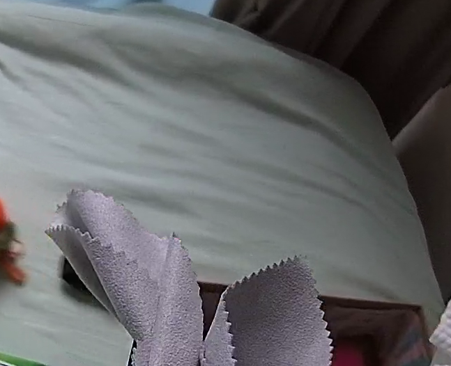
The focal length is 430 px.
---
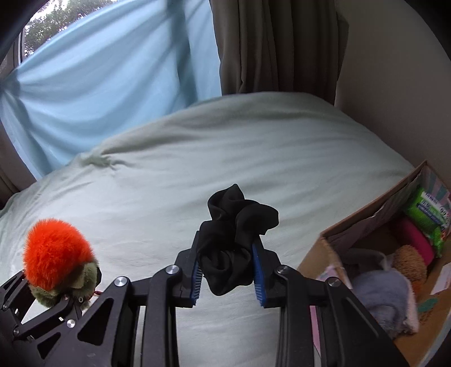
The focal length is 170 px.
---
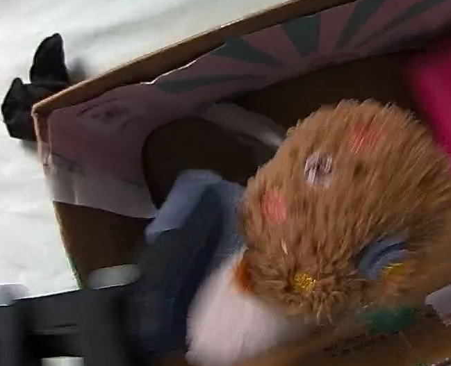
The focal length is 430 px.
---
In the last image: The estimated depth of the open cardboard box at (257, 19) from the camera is 17 cm.
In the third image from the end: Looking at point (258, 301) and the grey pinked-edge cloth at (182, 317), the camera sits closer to the grey pinked-edge cloth at (182, 317).
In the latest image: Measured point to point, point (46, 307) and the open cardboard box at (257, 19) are 14 cm apart.
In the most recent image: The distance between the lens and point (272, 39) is 19 cm.
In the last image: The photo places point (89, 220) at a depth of 21 cm.
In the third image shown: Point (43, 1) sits 31 cm from the camera.
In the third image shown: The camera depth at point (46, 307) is 9 cm.
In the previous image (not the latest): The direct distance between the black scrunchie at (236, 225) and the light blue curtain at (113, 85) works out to 82 cm.
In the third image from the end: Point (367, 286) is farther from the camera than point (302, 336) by 47 cm.
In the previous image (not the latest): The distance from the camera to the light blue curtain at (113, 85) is 52 cm.
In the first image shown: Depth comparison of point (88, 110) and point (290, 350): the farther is point (88, 110).
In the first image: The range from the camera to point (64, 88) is 58 cm.
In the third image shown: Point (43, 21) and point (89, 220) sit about 19 cm from each other.
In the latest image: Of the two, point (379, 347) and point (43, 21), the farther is point (43, 21).
